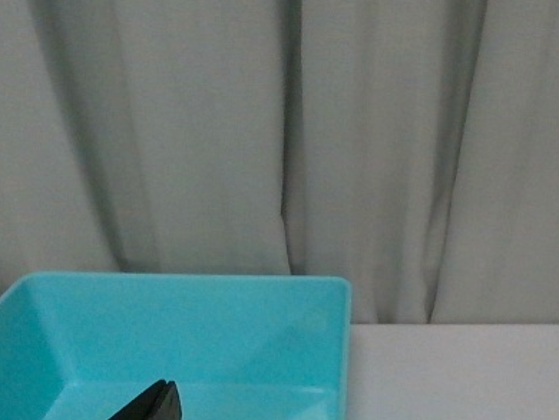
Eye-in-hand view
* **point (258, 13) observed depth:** 38 cm
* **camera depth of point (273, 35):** 39 cm
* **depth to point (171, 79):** 41 cm
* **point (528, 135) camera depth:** 40 cm
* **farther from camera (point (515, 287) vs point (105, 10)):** Point (515, 287)
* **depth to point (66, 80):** 43 cm
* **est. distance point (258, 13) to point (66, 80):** 15 cm
